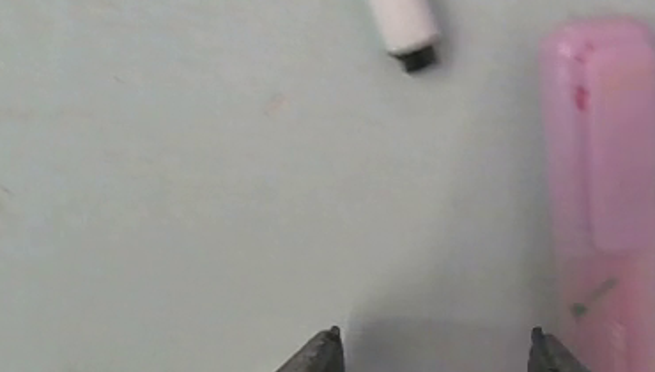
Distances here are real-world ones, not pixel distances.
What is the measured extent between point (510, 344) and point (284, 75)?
7.6 cm

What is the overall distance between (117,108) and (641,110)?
9.6 centimetres

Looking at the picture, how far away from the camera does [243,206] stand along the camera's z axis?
0.149 metres

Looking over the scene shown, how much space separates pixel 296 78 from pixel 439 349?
6.5 cm

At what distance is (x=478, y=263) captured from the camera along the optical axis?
0.160 metres

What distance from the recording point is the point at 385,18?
14.2 cm

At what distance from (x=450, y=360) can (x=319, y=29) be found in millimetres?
74

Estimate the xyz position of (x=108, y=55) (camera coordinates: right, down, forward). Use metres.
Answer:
(-0.036, -0.022, 0.140)

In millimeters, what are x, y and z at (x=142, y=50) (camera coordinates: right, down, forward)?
(-31, -23, 140)

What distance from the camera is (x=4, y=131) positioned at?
13.9 centimetres

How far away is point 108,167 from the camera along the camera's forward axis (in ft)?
0.470

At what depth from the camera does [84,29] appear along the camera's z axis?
138mm

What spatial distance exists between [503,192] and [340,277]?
38mm

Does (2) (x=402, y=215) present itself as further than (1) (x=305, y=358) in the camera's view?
Yes

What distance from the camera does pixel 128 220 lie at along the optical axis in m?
0.146

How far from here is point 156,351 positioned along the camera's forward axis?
152mm

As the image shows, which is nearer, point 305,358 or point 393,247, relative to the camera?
point 305,358

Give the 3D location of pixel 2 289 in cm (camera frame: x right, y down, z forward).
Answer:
(-5.7, 1.9, 14.4)

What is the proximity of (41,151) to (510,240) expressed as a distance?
0.300ft

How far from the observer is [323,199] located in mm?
151
